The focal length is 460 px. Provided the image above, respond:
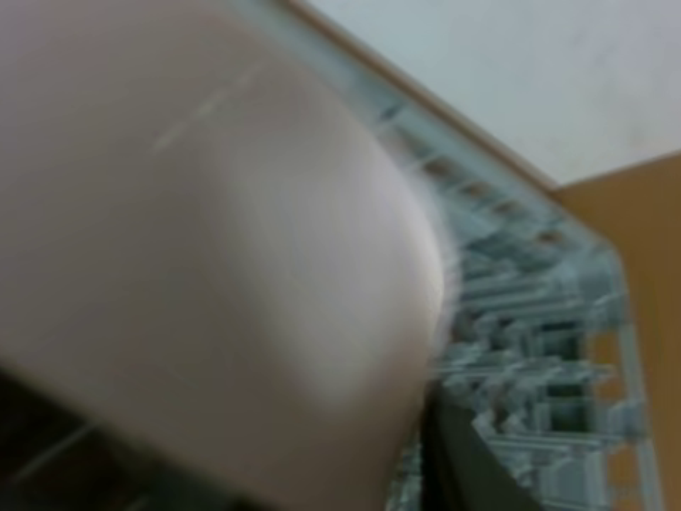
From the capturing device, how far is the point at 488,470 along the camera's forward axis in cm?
6.3

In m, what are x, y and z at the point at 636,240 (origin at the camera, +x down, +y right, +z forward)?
(-0.019, 0.368, 0.542)

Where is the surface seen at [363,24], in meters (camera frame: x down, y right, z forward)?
(-0.178, 0.019, 0.352)

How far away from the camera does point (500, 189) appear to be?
0.305m

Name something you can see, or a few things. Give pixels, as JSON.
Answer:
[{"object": "pinkish-white bowl", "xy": [168, 242]}]

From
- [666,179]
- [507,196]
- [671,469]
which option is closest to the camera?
[507,196]

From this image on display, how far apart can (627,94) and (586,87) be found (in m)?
0.048

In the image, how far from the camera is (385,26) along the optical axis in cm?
35.3

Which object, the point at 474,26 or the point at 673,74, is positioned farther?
the point at 673,74

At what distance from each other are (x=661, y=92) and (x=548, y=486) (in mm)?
386

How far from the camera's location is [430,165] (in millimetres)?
281

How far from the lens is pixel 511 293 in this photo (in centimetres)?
40.5

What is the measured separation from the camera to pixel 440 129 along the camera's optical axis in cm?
25.2

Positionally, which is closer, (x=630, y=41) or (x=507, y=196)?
(x=507, y=196)

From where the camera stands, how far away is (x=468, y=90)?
0.428 meters

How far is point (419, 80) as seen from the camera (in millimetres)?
418

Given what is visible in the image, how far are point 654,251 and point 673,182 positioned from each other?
0.088 metres

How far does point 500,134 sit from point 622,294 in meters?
0.213
